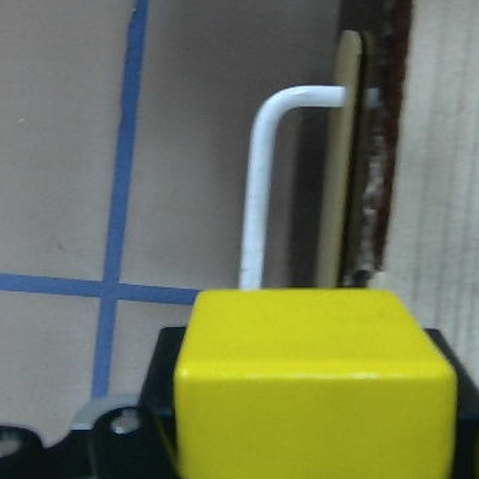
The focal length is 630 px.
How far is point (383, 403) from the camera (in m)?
0.121
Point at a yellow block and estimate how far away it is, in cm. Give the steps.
Position in the image: (305, 386)
Edge pixels: (175, 387), (455, 387)
Apparent span = 455 - 175 = 280 px
Actual span ≈ 5.3 cm
Depth = focal length · actual span / apparent span = 630 · 5.3 / 280 = 11.9 cm
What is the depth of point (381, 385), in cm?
12.1
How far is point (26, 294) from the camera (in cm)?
37.4
